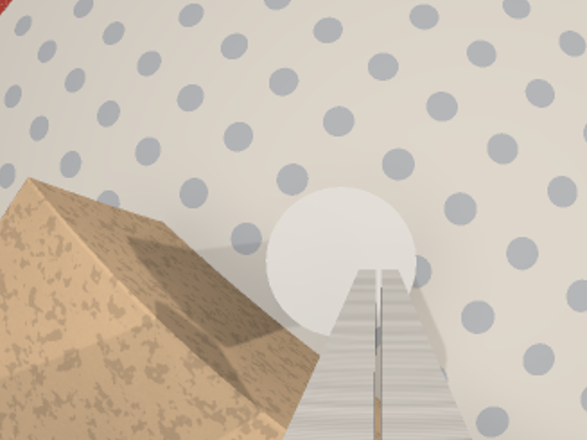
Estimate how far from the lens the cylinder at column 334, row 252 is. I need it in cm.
12.4 cm
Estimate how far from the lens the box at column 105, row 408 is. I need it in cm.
12.2 cm
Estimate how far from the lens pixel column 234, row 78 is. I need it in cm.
23.2 cm
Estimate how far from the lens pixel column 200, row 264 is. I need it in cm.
20.8 cm
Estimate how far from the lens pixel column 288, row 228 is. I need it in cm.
12.7 cm
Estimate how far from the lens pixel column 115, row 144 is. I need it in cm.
24.1 cm
